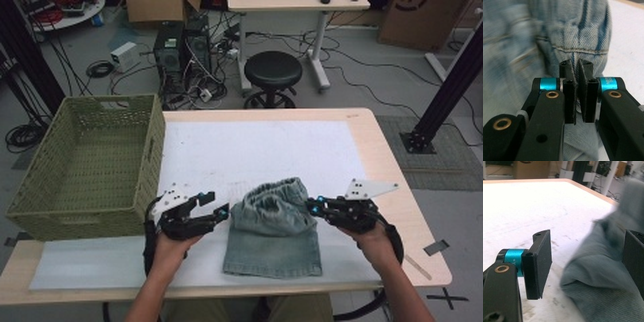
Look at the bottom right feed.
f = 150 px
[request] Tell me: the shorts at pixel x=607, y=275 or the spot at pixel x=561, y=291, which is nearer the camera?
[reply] the shorts at pixel x=607, y=275
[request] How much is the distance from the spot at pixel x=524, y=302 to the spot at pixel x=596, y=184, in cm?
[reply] 310.0 cm
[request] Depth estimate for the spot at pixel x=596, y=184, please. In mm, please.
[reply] 2936 mm
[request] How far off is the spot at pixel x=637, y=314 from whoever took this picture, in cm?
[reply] 14.0 cm
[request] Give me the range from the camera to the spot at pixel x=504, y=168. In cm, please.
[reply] 244.4 cm
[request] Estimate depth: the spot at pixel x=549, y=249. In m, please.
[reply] 0.104 m
